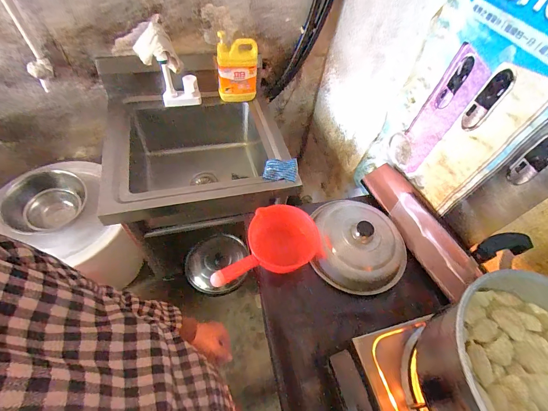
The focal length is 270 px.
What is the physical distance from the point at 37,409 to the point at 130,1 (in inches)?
41.79

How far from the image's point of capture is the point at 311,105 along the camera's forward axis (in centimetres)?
136.4

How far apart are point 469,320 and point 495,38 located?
55.3 cm

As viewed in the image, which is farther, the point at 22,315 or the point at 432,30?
the point at 432,30

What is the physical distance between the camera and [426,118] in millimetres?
748

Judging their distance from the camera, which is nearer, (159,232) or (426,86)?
(426,86)

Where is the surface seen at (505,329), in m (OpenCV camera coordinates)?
(0.376, 0.201, 0.447)

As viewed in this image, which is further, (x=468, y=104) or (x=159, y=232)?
(x=159, y=232)

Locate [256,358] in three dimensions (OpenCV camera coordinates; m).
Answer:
(-0.081, 0.709, 1.278)

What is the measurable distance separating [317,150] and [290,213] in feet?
2.573

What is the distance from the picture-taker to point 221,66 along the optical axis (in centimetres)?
102.0

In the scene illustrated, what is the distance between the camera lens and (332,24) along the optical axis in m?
1.033

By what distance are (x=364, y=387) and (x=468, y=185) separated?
52.7cm

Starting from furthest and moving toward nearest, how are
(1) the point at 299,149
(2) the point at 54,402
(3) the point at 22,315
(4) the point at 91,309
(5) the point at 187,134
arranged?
(1) the point at 299,149 → (5) the point at 187,134 → (4) the point at 91,309 → (3) the point at 22,315 → (2) the point at 54,402

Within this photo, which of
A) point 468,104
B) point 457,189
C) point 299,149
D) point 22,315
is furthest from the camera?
point 299,149

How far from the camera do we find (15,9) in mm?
896

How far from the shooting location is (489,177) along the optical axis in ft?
2.072

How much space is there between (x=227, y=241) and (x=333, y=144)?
2.400 ft

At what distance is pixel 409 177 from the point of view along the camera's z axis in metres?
0.851

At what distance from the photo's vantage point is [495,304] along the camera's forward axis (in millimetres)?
469

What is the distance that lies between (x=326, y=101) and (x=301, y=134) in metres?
0.304

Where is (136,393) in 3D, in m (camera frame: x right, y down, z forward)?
(-0.107, 0.147, 0.215)

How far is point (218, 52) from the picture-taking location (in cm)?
98.8
